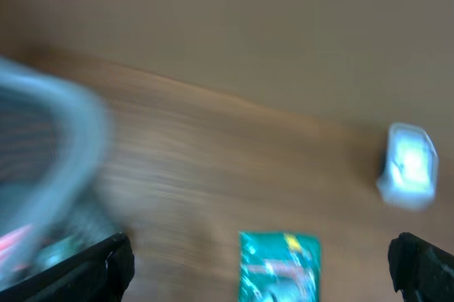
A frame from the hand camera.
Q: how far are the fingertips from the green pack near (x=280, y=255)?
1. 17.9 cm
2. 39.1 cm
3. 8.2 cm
2. 39.1 cm

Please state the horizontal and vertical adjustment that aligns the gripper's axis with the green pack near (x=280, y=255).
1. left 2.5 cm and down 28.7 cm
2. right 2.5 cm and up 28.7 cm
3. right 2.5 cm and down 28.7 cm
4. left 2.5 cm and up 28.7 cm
3. right 2.5 cm and down 28.7 cm

